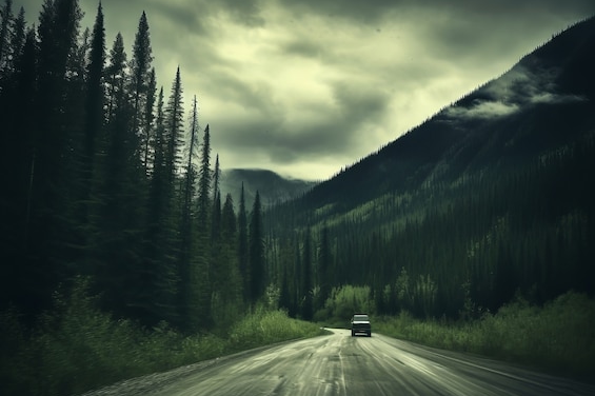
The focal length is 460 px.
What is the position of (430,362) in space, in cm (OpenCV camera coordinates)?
(485, 603, 1689)

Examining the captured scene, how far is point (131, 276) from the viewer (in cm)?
3125

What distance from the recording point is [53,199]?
91.1ft

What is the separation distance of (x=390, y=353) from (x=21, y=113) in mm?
26207

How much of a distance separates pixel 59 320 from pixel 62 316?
1.33 meters

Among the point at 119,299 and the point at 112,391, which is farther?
the point at 119,299

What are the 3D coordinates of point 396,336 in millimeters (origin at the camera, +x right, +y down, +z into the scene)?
(9486, 13289, 44301)

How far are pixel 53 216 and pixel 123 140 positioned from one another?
7.55 meters

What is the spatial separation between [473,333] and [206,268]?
35.5 metres

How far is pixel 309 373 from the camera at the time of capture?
539 inches

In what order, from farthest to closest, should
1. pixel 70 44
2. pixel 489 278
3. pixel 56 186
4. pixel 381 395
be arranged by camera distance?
pixel 489 278 → pixel 70 44 → pixel 56 186 → pixel 381 395

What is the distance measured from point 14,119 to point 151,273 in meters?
12.9

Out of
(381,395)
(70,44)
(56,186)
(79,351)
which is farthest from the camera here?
(70,44)

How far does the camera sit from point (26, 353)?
39.4 feet

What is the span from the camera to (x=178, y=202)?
43.4 meters

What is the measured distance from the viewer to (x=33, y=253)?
24.7 metres

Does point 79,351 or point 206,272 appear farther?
point 206,272

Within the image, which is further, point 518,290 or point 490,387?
point 518,290

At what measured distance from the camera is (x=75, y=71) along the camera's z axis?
4512cm

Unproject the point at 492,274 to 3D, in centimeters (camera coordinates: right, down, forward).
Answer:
(3132, 1229, 7435)

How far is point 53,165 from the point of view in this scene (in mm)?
28743

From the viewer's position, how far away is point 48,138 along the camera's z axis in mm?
29322

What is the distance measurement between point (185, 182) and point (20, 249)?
26476mm
